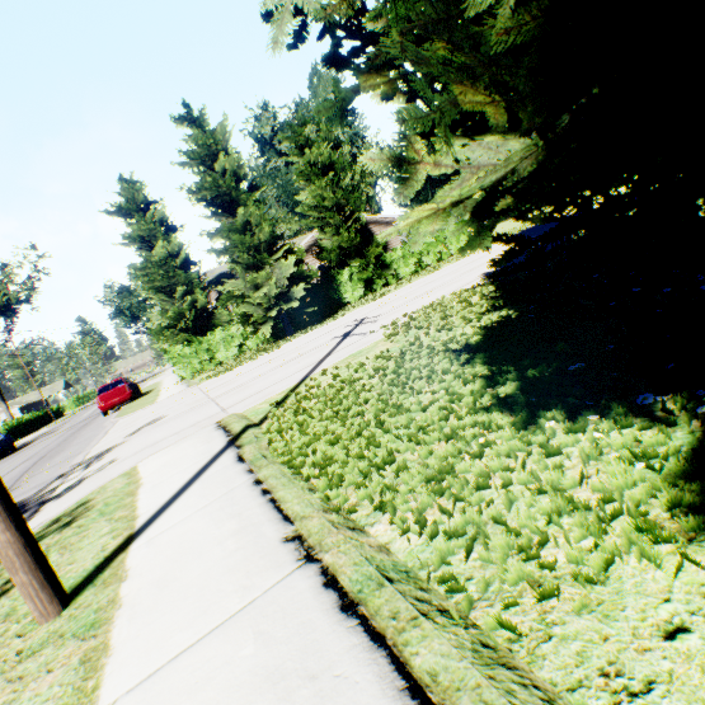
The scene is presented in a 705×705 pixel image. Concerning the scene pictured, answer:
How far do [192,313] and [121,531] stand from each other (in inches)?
827

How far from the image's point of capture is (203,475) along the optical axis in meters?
4.70

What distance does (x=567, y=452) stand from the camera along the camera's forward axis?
2.38m

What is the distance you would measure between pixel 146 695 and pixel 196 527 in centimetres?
155

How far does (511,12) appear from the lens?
43.8 inches

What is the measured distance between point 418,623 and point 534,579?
52 centimetres

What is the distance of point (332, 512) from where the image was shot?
285 cm

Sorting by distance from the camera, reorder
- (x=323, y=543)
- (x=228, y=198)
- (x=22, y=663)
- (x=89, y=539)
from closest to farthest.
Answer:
(x=323, y=543), (x=22, y=663), (x=89, y=539), (x=228, y=198)

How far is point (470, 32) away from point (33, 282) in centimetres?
6400

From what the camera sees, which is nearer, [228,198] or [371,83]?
[371,83]

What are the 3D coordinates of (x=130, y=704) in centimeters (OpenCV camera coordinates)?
(-101, 160, 195)

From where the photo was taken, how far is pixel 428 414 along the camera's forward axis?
3.88 m

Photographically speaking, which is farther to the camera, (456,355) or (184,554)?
(456,355)

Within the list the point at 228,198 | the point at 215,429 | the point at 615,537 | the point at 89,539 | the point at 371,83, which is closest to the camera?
the point at 615,537

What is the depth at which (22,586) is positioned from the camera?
2939 millimetres

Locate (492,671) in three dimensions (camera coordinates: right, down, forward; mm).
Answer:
(468, 1061, 1413)

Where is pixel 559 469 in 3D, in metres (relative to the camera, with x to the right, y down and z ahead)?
(1.15, 0.65, 2.30)

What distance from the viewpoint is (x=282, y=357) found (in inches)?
534

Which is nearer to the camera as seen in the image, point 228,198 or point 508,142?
point 508,142

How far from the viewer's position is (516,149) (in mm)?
1804

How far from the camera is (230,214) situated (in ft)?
67.3

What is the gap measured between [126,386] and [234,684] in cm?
2382

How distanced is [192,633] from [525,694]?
5.57 feet
